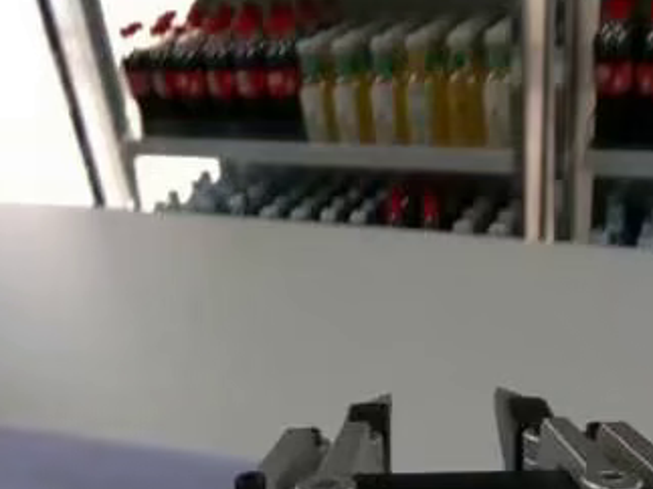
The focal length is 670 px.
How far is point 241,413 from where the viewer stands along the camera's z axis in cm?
46.2

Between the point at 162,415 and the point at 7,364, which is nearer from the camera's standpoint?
the point at 162,415

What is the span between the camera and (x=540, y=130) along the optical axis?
1.00m

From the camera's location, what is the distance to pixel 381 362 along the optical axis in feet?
1.61

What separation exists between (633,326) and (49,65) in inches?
95.99

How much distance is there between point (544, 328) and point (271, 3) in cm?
127.8

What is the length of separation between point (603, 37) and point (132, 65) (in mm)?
959

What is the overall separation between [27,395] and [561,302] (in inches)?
16.21

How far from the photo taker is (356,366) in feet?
1.60

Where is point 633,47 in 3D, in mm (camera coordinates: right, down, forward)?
(480, -310, 999)

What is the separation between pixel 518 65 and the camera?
0.98 metres

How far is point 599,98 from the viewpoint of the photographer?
3.388 ft

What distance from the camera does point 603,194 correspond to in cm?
123.6

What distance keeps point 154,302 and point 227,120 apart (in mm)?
859

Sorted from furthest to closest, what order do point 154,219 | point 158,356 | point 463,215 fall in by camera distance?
point 463,215 > point 154,219 > point 158,356

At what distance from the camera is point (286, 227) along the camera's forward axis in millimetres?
756

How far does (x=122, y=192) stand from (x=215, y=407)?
222.8 cm

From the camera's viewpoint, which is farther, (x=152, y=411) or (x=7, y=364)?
(x=7, y=364)

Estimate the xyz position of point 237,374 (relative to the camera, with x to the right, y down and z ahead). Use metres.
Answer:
(-0.063, 0.096, 0.505)

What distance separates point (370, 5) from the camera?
1.47m

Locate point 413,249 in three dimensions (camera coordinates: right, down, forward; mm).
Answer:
(87, 5, 656)

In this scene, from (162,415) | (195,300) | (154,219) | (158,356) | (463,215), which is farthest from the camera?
(463,215)

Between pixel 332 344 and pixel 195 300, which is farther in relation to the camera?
pixel 195 300
